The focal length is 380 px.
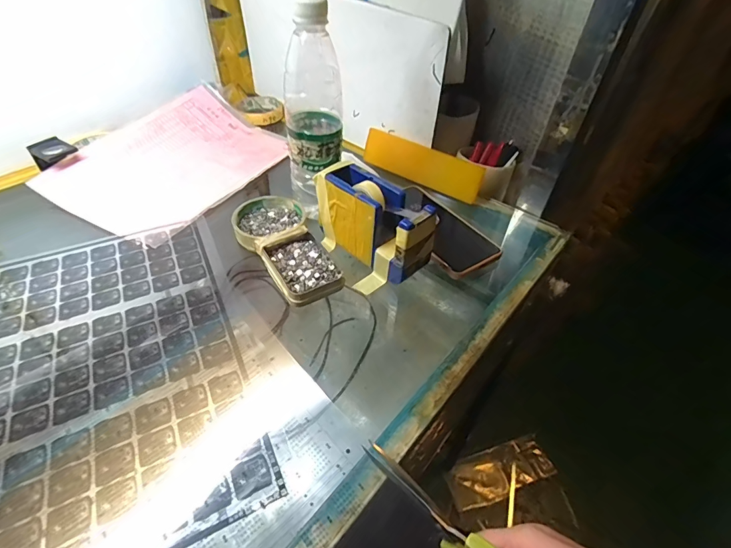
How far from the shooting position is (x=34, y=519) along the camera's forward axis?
0.805 feet

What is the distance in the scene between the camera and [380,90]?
0.560m

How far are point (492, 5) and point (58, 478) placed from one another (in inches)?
27.14

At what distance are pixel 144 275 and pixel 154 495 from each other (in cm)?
22.9

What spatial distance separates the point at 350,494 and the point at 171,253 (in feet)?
1.051

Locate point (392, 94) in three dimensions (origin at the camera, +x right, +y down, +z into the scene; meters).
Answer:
(0.039, -0.256, 0.547)

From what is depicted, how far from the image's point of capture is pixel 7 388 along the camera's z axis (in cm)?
31.0

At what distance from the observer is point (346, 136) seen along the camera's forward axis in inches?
25.46

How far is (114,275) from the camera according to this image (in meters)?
0.406

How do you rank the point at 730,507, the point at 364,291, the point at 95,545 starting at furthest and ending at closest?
the point at 730,507
the point at 364,291
the point at 95,545

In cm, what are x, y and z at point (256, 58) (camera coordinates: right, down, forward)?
(-20.2, -40.2, 71.6)

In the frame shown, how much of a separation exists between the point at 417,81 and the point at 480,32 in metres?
0.144

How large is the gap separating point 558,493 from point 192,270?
111.0 cm

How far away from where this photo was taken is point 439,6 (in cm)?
51.6

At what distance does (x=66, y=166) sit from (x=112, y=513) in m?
0.472

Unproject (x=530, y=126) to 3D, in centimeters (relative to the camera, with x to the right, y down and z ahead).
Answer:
(23.4, -20.9, 54.3)

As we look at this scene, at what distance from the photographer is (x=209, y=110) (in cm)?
65.5

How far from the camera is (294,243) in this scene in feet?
1.446

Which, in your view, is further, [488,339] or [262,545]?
[488,339]

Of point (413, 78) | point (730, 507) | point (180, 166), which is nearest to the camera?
point (413, 78)

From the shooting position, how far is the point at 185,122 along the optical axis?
62.4 cm

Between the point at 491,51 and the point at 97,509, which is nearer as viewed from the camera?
the point at 97,509

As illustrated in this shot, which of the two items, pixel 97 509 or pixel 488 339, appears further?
pixel 488 339
